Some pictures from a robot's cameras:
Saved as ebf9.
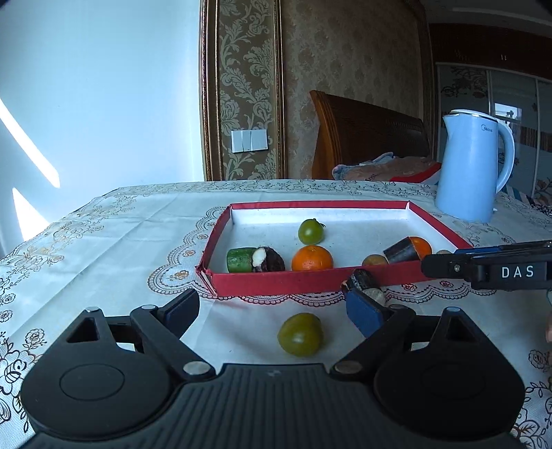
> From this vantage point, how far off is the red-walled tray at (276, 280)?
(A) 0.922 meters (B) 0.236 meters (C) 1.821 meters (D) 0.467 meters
(B)
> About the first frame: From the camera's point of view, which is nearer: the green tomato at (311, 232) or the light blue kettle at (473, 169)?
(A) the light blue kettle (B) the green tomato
(B)
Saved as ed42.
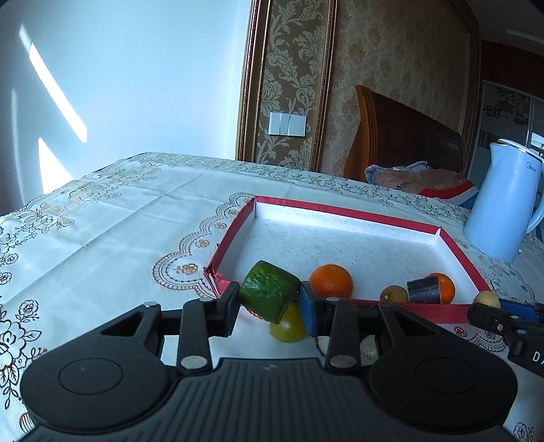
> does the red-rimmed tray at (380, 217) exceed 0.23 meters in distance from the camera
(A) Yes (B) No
(A)
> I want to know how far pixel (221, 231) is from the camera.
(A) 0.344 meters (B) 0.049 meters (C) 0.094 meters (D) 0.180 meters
(A)
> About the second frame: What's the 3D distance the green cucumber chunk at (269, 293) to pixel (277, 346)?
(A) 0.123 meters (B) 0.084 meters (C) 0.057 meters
(B)
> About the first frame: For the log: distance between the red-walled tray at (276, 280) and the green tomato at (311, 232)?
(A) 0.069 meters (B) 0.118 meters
(B)
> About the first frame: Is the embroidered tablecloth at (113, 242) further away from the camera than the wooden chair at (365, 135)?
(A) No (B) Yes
(A)
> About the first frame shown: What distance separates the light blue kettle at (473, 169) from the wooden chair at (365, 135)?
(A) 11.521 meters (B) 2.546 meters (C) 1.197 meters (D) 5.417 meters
(C)
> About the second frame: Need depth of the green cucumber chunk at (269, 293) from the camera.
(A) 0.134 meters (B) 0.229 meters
(A)
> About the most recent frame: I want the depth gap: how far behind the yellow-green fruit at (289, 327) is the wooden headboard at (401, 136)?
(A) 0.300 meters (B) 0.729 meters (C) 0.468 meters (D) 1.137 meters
(D)
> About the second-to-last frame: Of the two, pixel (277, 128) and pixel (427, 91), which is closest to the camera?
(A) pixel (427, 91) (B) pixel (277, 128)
(B)
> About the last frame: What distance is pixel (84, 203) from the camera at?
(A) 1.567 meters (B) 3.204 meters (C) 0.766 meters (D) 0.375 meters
(D)
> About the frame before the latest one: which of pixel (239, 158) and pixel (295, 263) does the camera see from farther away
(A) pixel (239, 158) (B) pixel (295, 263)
(A)
